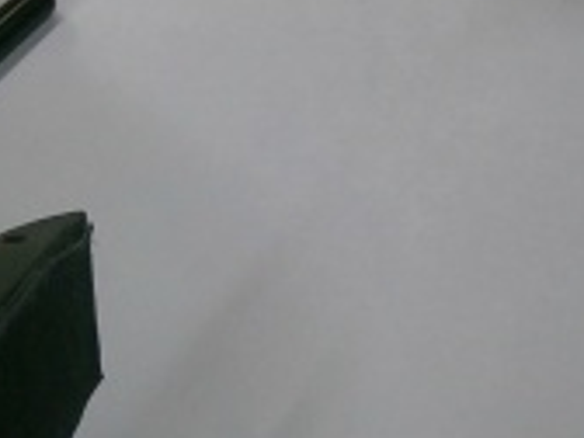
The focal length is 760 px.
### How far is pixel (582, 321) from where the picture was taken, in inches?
8.7 in.

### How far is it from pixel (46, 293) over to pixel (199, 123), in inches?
Estimated: 6.4 in.

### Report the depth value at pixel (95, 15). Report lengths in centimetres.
About 26.2 cm.

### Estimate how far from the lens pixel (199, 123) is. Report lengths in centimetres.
Close to 24.2 cm.

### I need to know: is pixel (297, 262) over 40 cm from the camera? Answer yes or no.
no

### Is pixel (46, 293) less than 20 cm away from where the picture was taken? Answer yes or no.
yes

